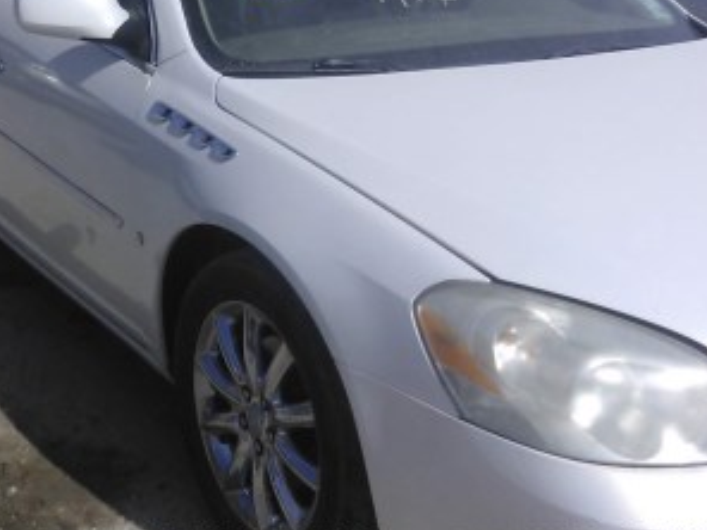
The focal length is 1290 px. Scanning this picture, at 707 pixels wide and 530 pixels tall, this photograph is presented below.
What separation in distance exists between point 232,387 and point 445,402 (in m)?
0.78

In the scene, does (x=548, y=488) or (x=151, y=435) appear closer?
(x=548, y=488)

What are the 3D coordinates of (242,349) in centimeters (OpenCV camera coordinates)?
(-25, 19, 291)

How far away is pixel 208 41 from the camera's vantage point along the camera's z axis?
3145 millimetres

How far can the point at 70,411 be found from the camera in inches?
150

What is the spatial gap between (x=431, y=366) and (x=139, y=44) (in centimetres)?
136

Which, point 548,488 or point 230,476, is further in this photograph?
point 230,476

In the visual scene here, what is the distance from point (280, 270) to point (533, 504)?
2.45ft

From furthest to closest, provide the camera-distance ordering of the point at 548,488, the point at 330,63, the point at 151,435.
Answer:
the point at 151,435 > the point at 330,63 > the point at 548,488

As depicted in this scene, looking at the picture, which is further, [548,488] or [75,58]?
[75,58]

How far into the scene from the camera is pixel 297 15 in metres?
3.28

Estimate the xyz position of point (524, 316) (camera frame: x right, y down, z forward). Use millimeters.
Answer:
(307, 92, 2309)

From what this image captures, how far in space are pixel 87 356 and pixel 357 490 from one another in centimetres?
178

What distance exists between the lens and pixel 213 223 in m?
2.86

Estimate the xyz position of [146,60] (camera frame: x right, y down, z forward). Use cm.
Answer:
(-51, -50, 322)

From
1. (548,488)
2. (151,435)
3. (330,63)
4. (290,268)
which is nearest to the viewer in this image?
(548,488)

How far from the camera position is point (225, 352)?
2945 millimetres

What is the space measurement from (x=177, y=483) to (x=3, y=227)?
1.17m

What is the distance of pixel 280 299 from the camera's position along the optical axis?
105 inches

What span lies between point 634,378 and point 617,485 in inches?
7.6

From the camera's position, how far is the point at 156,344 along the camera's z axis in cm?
328

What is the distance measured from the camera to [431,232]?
2.46 meters

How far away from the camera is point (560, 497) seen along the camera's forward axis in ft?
7.26
